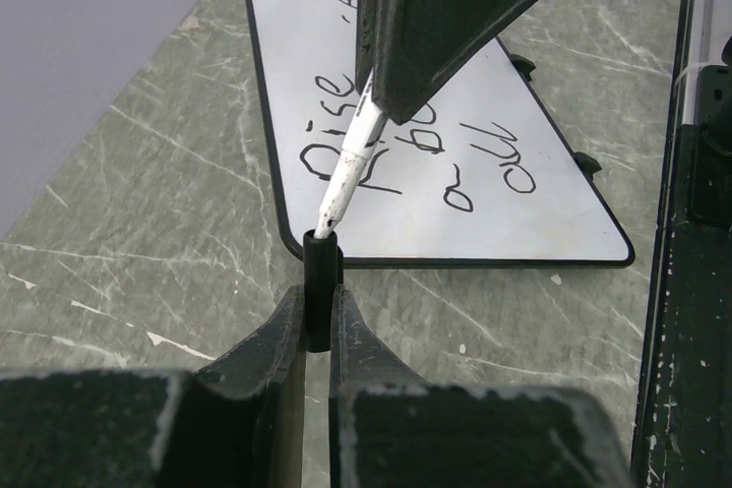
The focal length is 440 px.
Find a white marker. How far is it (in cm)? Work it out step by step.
Location: (369, 119)
Opposite edges: (322, 238), (375, 104)
Size in pixels = √((375 - 322)² + (238 - 104)²) = 144 px
Real size ≈ 4.3 cm
Distance from the camera = focal length · real size / size in pixels = 440 · 4.3 / 144 = 13.1 cm
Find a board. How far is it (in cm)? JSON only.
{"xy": [477, 195], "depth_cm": 32.8}
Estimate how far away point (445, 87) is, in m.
0.404
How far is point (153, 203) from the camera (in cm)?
53.1
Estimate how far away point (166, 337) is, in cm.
43.8
